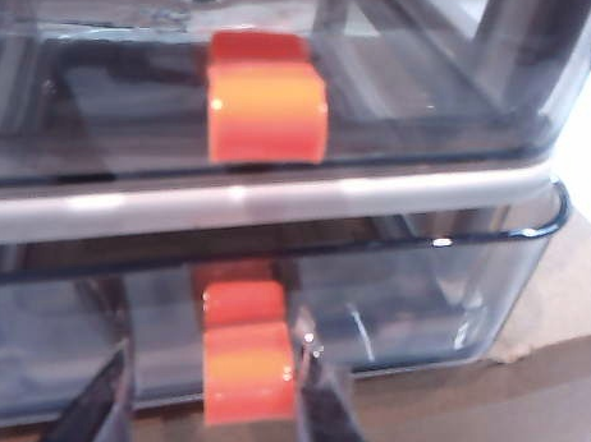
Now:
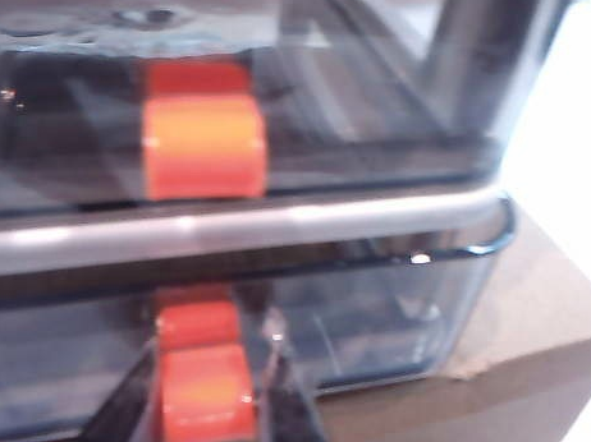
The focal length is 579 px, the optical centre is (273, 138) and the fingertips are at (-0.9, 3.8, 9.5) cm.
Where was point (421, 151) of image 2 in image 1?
[471, 126]
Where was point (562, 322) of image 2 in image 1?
out of view
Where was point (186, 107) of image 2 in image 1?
[247, 73]
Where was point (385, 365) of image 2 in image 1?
[426, 350]
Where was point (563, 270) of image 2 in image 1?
out of view
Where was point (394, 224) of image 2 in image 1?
[443, 198]
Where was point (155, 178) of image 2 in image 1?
[217, 141]
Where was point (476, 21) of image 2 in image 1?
out of view
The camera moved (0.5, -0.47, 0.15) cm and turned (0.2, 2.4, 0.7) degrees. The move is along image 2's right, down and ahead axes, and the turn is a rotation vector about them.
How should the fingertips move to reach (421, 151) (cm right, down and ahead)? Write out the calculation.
Match in image 1: (471, 126)
Lens distortion: small
Corrected for the turn = (471, 126) rotated by (-0.2, -2.4, -0.7) degrees = (444, 126)
Disparity in y = 126 - 151 = -25 px
Pixels from centre = 126 - 138 = -12 px
Depth = (focal length * move down - pixels from centre * move ahead) / disparity = (579 * (-0.47) - (-12) * 0.15) / (-25) = (-272.13 - (-1.8)) / (-25) = -270.33 / (-25) = 10.8 cm
Right of the camera = (x - centre x) * depth / focal length = (421 - 273) * 10.8 / 579 = 2.8 cm
Down from the camera = (y - centre y) * depth / focal length = (151 - 138) * 10.8 / 579 = 0.2 cm
From the fingertips = (right, down, depth) - fingertips = (2.8, 0.2, 10.8) - (-0.9, 3.8, 9.5) = (3.7, -3.6, 1.3) cm
Between the fingers? no
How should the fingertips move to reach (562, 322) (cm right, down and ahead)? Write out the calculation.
Match in image 1: out of view, so can't triangulate
Depth ~ 16.6 cm
Right of the camera = (x - centre x) * depth / focal length = (562 - 273) * 16.6 / 579 = 8.3 cm
Down from the camera = (y - centre y) * depth / focal length = (322 - 138) * 16.6 / 579 = 5.3 cm
From the fingertips = (right, down, depth) - fingertips = (8.3, 5.3, 16.6) - (-0.9, 3.8, 9.5) = (9.2, 1.5, 7.1) cm
Between the fingers? no
